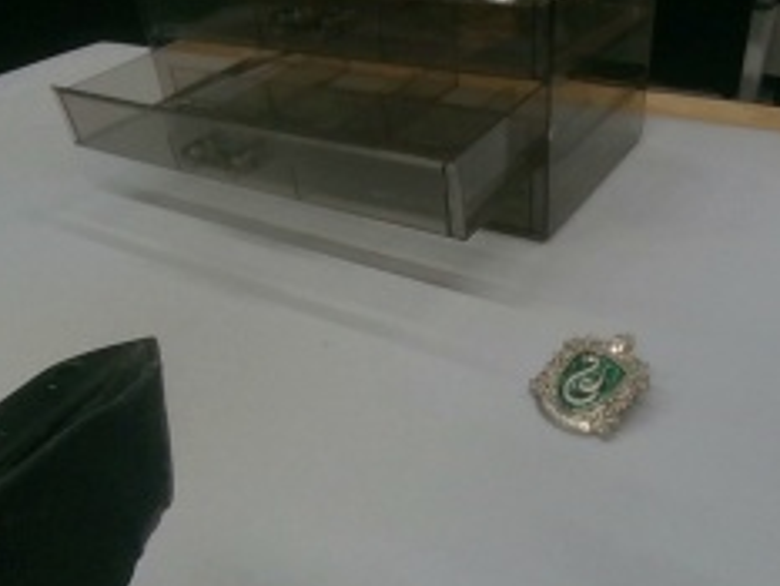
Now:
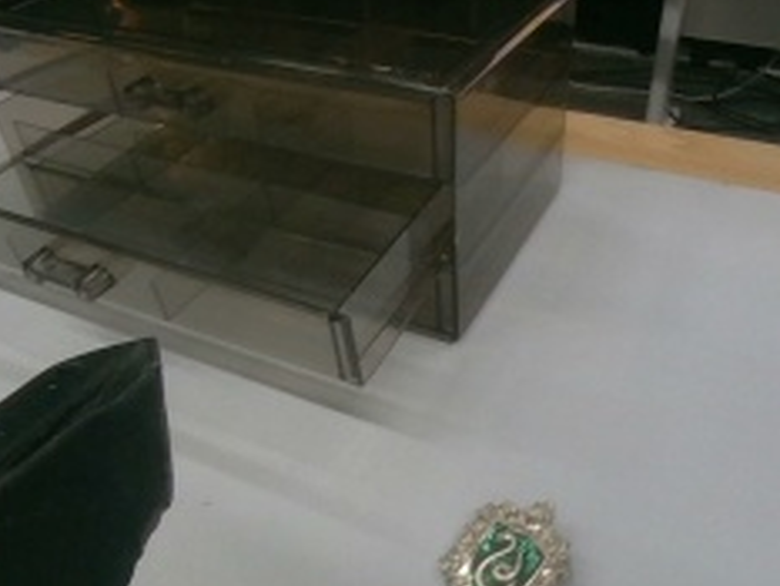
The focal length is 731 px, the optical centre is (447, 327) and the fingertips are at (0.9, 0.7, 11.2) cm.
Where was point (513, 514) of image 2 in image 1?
[597, 342]
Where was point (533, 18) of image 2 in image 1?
out of view
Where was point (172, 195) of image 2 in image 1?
[301, 121]
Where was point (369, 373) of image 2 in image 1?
[472, 230]
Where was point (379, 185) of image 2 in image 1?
[485, 94]
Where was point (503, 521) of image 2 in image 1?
[588, 348]
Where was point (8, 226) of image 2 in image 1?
[173, 122]
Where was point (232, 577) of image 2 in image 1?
[346, 392]
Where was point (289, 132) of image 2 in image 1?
[407, 48]
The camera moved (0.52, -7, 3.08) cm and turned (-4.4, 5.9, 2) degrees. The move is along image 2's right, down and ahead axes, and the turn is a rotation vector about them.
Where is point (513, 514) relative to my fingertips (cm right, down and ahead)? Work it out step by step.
Match in image 1: (597, 342)
Lens distortion: small
Without the rotation = (597, 342) rotated by (4.4, -5.9, -2) degrees = (520, 282)
Shift in y = 282 - 514 = -232 px
Pixels from centre = 282 - 327 = -45 px
Depth = (focal length · move down - pixels from centre · move ahead) / shift = (731 · (-7) - (-45) · 3.08) / (-232) = (-5117 - (-138.6)) / (-232) = -4978.4 / (-232) = 21.5 cm
Right of the camera = (x - centre x) · depth / focal length = (513 - 447) · 21.5 / 731 = 1.9 cm
Down from the camera = (y - centre y) · depth / focal length = (514 - 327) · 21.5 / 731 = 5.5 cm
Offset = (right, down, depth) - fingertips = (1.9, 5.5, 21.5) - (0.9, 0.7, 11.2) = (1.0, 4.8, 10.3) cm
Would the fingertips close on that exact spot? no
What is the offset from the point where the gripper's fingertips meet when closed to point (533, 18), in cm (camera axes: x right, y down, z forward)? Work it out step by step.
Match in image 1: out of view, so can't triangulate
Depth ≈ 28.0 cm
Right of the camera = (x - centre x) · depth / focal length = (533 - 447) · 28.0 / 731 = 3.3 cm
Down from the camera = (y - centre y) · depth / focal length = (18 - 327) · 28.0 / 731 = -11.8 cm
Offset = (right, down, depth) - fingertips = (3.3, -11.8, 28.0) - (0.9, 0.7, 11.2) = (2.4, -12.5, 16.8) cm
Would the fingertips close on that exact spot? no
